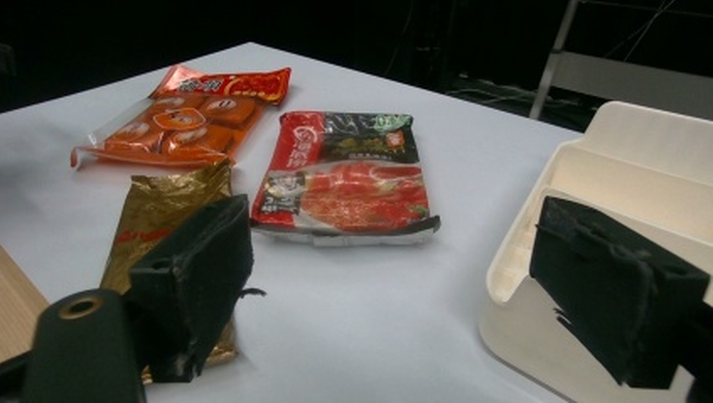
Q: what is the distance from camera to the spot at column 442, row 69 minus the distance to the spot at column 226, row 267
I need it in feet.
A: 5.3 ft farther.
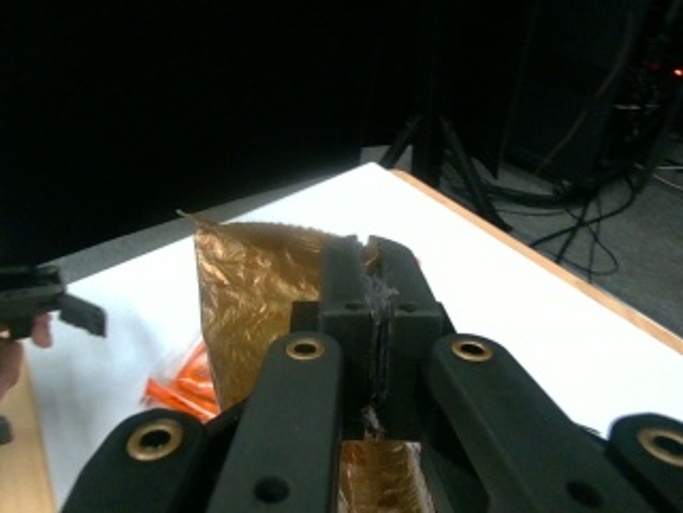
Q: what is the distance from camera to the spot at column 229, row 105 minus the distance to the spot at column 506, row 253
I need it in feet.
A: 2.2 ft farther.
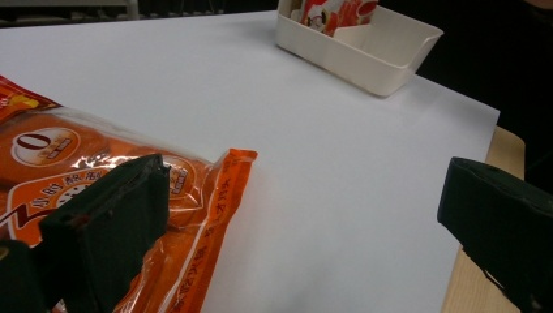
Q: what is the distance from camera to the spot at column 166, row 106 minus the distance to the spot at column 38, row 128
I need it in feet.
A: 0.3 ft farther.
